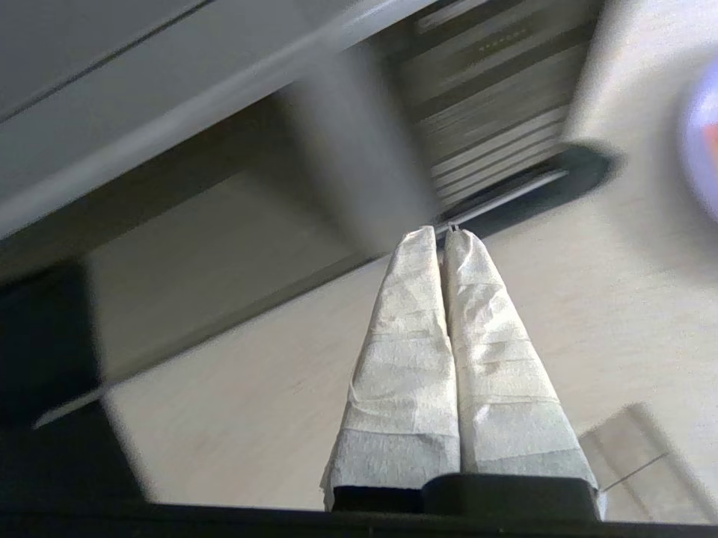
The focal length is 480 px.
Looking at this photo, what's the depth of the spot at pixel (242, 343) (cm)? 43.5 centimetres
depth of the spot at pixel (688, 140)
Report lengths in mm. 343 millimetres
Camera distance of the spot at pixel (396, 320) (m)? 0.096 metres
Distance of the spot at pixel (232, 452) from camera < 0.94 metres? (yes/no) yes
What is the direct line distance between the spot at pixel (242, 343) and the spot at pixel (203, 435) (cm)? 8.5 centimetres
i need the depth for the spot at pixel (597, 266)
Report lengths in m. 0.365 metres
